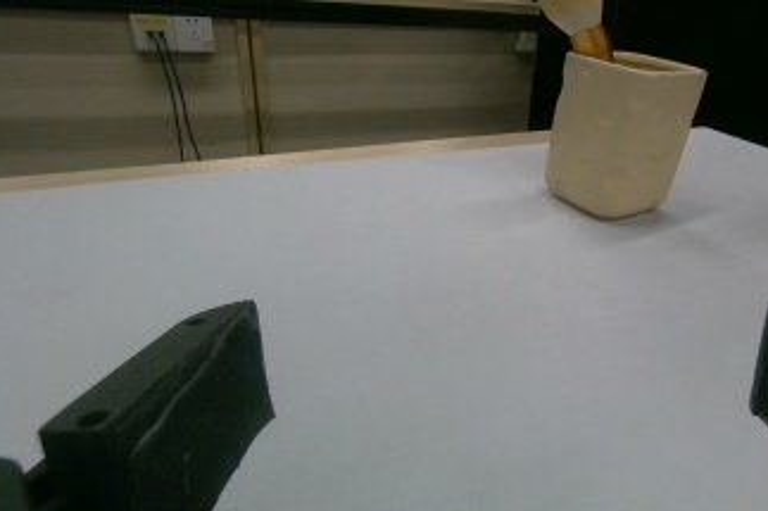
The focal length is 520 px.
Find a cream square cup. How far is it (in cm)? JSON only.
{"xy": [628, 101], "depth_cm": 34.5}
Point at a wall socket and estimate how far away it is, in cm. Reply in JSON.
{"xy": [189, 32], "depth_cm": 123.6}
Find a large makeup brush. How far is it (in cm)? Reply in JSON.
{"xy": [588, 41], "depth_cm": 36.5}
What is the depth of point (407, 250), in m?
0.33
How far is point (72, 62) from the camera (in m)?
1.16
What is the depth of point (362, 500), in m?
0.18
